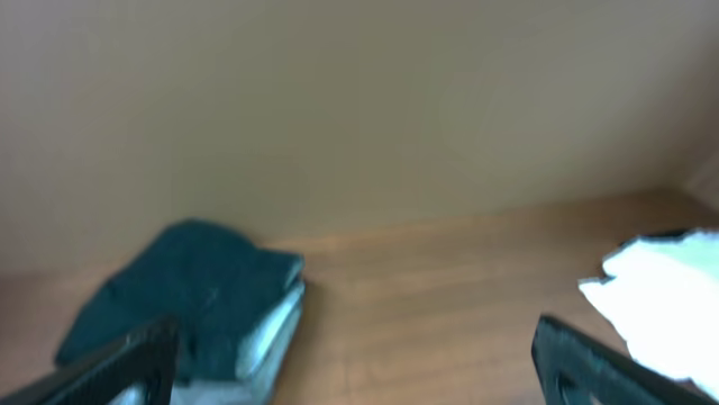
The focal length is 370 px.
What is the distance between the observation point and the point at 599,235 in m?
0.78

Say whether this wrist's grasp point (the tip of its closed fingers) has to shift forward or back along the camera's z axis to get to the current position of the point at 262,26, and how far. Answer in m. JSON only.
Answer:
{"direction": "forward", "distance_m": 0.392}

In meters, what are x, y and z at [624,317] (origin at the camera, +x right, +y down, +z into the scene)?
(0.442, 0.192, 0.605)

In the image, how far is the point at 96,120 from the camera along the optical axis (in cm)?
51.8

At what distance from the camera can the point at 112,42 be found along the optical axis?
0.46m

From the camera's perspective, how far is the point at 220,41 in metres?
0.49

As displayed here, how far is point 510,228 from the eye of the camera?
0.79m

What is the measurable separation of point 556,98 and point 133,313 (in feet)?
2.49

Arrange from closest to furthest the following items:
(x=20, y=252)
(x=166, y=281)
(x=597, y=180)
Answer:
1. (x=166, y=281)
2. (x=20, y=252)
3. (x=597, y=180)

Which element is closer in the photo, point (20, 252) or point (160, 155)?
point (160, 155)

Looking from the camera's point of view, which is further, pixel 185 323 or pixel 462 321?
pixel 462 321

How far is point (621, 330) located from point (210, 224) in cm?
70.9

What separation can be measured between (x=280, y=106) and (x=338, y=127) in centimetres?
10.2

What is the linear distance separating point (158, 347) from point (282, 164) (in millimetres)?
567

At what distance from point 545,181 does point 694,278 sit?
1.027 ft

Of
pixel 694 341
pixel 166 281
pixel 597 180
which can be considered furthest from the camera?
pixel 597 180

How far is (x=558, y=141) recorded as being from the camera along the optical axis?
29.17 inches

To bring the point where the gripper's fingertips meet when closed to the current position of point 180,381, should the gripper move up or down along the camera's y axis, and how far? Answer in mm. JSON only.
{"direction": "down", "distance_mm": 176}

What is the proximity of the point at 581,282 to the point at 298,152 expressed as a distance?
574 millimetres

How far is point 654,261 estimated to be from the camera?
0.70m

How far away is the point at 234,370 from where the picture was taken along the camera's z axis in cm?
41.4

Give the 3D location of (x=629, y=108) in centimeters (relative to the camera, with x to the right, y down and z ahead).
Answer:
(54.2, -19.1, 72.6)

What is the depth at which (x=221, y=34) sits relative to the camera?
483 millimetres

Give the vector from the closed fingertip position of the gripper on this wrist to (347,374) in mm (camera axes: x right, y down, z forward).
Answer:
(-18, 218, 441)

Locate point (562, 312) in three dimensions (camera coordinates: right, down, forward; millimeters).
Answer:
(350, 188, 627)

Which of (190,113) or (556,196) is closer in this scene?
(190,113)

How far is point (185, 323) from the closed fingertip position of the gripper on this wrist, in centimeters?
46.5
